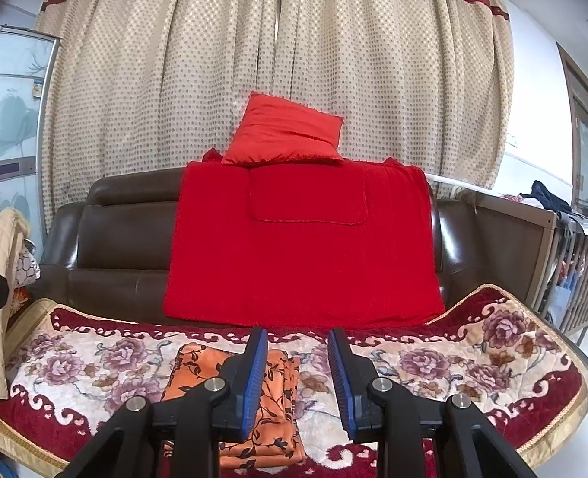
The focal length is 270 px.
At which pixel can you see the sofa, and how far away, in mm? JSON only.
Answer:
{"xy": [125, 253], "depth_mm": 765}

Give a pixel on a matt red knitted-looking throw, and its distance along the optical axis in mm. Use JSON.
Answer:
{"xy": [303, 257], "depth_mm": 777}

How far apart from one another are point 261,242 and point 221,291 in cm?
18.8

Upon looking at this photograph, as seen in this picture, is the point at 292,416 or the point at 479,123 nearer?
the point at 292,416

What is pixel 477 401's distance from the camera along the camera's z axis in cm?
37.2

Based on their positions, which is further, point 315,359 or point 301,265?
point 301,265

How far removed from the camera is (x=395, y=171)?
0.892 metres

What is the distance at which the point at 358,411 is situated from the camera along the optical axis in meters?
0.067

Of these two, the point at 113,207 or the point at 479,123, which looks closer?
the point at 113,207

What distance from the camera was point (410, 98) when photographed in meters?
1.016

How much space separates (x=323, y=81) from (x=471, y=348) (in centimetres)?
116.9

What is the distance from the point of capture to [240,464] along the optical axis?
0.271 meters

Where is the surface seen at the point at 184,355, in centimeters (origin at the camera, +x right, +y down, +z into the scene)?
(-22.2, 23.1, 46.3)

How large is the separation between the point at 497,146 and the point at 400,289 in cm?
106.3

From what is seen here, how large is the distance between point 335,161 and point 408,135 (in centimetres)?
46.7

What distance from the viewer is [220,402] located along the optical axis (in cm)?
6.4

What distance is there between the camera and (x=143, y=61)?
848 millimetres

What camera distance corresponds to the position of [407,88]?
0.997 metres

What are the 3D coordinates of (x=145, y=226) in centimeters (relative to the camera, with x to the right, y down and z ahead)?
(-49.2, -5.1, 78.6)
